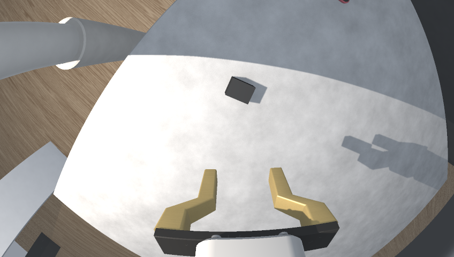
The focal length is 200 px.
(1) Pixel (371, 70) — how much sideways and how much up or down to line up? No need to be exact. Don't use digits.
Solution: two hundred fifty-seven millimetres to the right, fifty-five millimetres up
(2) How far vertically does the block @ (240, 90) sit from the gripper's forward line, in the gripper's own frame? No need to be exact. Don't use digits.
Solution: fifteen millimetres up
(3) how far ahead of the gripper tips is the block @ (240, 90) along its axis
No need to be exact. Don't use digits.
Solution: one hundred sixty millimetres
